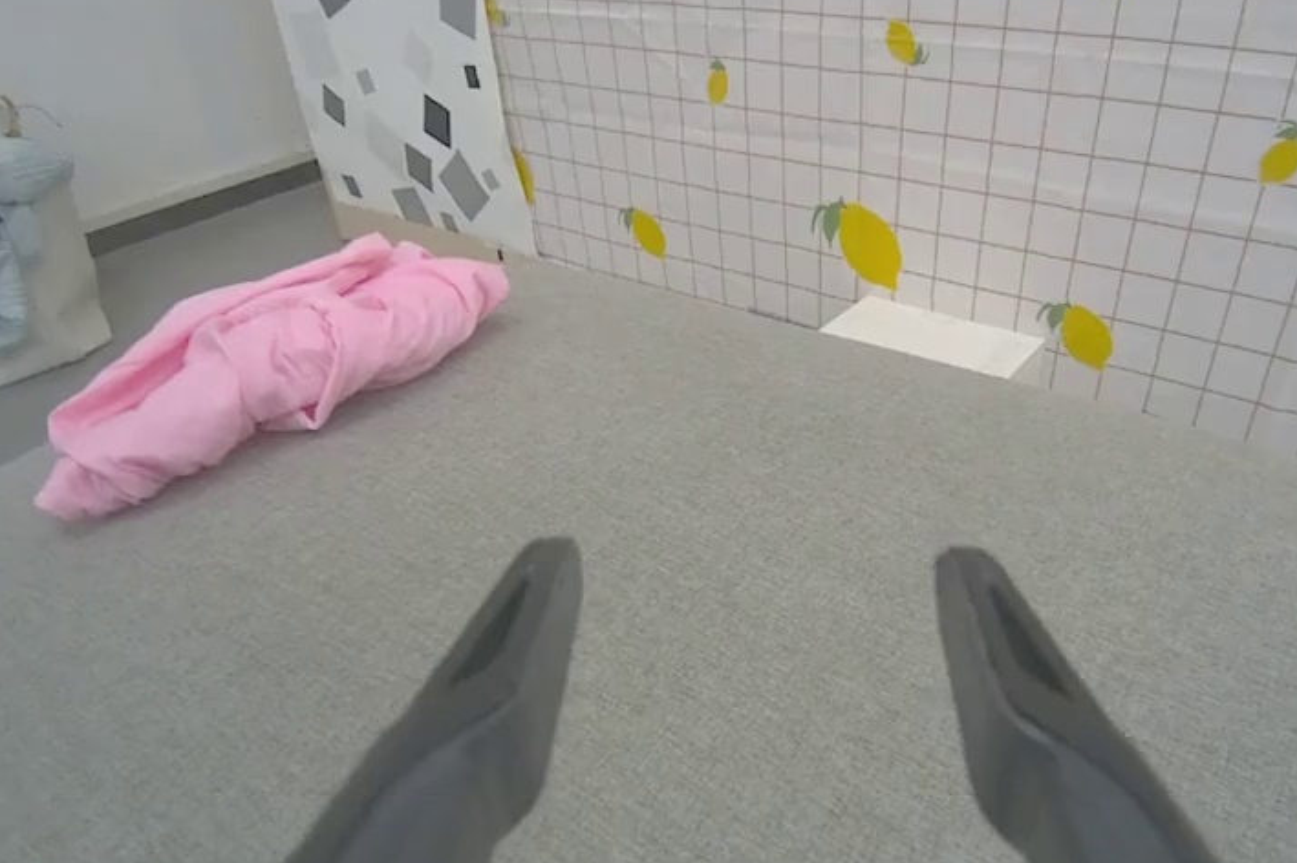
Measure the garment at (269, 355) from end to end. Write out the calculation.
Actual span ≈ 22.4 cm
Endpoints: (54, 446), (489, 263)
Span in pixels = √((489 − 54)² + (446 − 263)²) = 472 px
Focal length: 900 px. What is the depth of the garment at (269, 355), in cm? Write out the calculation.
Depth = focal length × actual span / span in pixels = 900 × 22.4 / 472 = 42.7 cm
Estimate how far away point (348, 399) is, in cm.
46.4
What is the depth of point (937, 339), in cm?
96.0
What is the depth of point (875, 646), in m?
0.302
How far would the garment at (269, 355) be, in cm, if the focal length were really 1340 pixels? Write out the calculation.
Depth = focal length × actual span / span in pixels = 1340 × 22.4 / 472 = 63.6 cm
